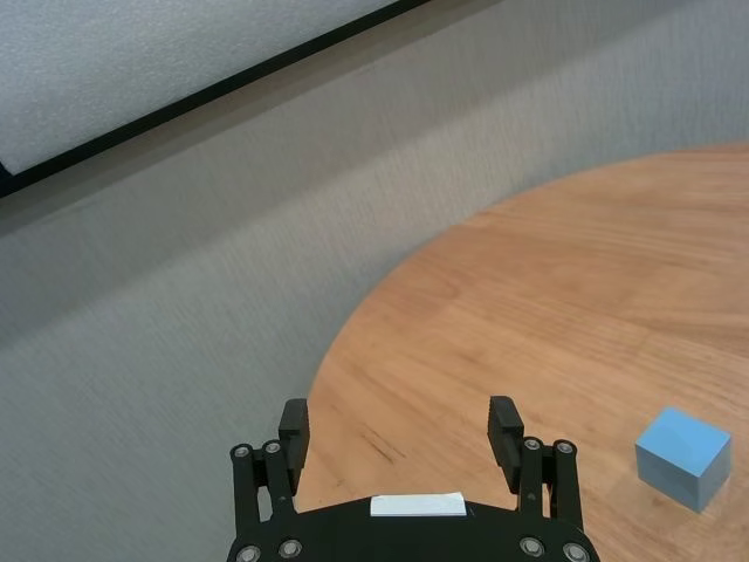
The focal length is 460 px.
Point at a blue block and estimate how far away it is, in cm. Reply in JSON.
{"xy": [682, 451], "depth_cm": 21.8}
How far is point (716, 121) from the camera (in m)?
0.650
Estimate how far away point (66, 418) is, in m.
0.481
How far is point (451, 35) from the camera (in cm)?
47.6
